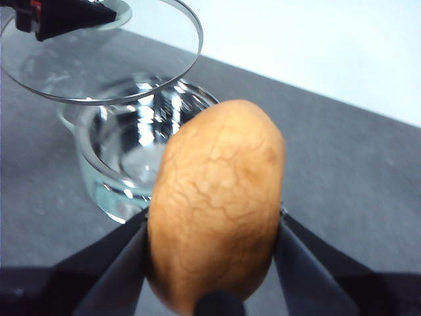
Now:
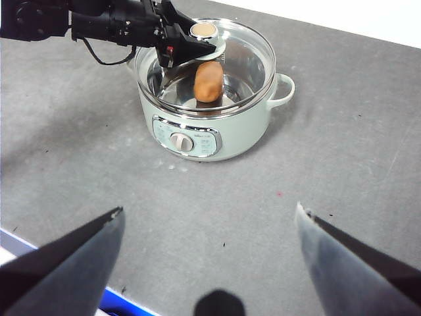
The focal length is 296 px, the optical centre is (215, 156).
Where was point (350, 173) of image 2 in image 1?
hidden
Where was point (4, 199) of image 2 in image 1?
out of view
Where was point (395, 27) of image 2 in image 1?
[331, 86]
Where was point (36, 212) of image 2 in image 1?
out of view
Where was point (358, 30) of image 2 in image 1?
[298, 86]
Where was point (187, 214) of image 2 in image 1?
hidden
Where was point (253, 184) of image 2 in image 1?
hidden
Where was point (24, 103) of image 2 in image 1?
out of view
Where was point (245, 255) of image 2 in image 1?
out of view
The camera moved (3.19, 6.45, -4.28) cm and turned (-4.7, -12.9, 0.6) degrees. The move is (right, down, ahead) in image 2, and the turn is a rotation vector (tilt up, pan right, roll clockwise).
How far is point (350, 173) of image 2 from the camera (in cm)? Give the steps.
Same point in image 1: hidden, so can't triangulate
Depth by eye ≈ 53.7 cm
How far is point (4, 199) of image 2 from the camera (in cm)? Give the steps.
Same point in image 1: out of view, so can't triangulate
Depth by eye ≈ 52.3 cm
